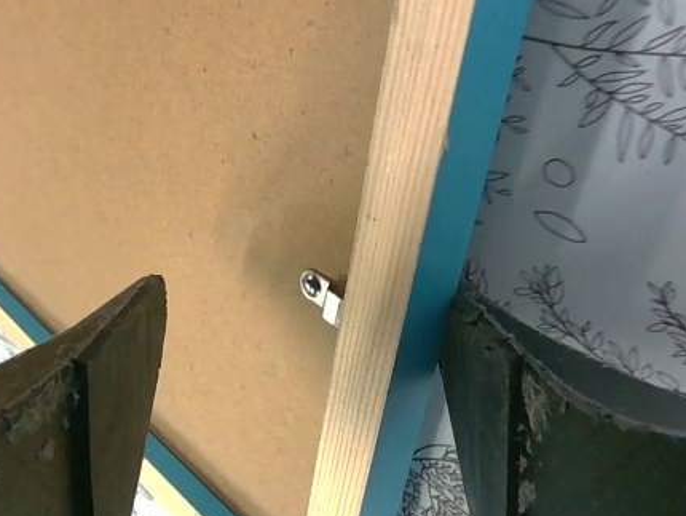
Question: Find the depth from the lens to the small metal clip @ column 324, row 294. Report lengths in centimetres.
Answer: About 16.8cm.

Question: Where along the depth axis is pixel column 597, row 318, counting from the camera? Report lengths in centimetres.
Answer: About 13.5cm.

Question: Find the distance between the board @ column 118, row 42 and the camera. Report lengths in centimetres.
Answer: About 19.0cm.

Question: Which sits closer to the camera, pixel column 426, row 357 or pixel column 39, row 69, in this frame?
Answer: Pixel column 426, row 357.

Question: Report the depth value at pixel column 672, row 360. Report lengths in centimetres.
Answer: About 12.8cm.

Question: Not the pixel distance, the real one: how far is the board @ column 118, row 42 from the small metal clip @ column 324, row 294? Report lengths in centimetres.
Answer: About 10.4cm.

